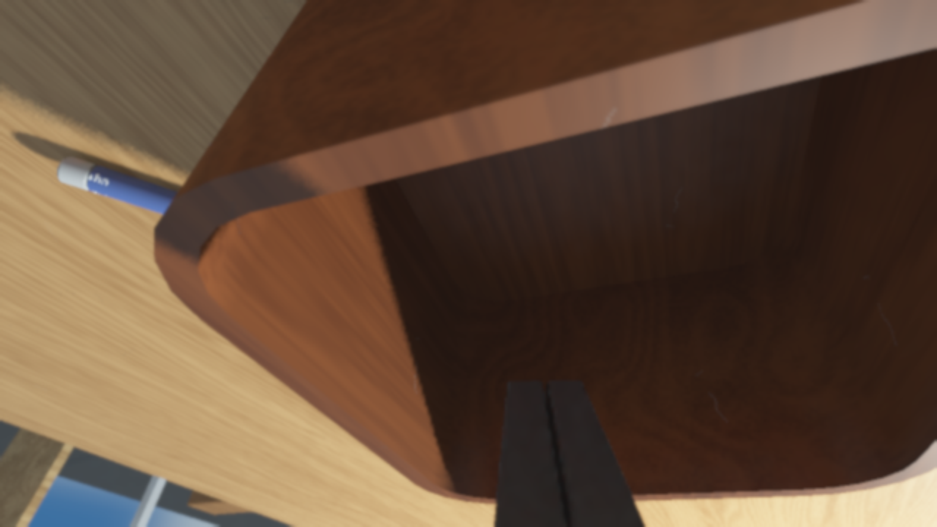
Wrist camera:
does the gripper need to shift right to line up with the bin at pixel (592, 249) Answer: yep
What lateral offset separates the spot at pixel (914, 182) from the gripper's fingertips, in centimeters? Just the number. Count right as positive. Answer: 7.6
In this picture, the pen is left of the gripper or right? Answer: left
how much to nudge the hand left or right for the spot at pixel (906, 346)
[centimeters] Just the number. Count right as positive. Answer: 8.7
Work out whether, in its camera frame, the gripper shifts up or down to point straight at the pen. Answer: up
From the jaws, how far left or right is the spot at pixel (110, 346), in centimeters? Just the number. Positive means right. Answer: -22.5
